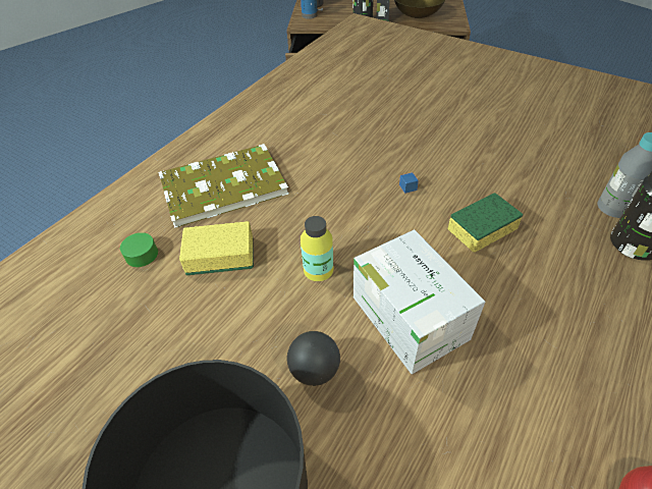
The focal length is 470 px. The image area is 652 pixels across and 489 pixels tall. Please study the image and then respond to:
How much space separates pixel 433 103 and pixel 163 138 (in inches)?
55.43

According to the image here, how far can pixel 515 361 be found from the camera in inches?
24.03

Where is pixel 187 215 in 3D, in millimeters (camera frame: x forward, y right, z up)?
(787, -232, 49)

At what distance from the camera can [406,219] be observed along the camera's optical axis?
0.788m

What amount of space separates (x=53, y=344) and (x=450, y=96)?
35.09 inches

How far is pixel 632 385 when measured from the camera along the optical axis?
0.583 m

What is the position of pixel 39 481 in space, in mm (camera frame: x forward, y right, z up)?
(531, -324, -268)

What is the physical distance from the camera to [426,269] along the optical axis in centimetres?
60.1

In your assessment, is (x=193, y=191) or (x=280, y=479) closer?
(x=280, y=479)

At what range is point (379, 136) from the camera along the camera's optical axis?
94.8 centimetres

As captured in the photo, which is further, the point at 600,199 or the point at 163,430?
the point at 600,199

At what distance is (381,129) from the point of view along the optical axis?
3.154 ft

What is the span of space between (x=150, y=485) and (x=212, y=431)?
84 mm

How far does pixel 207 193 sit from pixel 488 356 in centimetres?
52.6

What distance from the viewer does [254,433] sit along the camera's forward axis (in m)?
0.555

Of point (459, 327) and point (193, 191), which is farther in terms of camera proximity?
point (193, 191)

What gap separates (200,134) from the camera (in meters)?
0.970
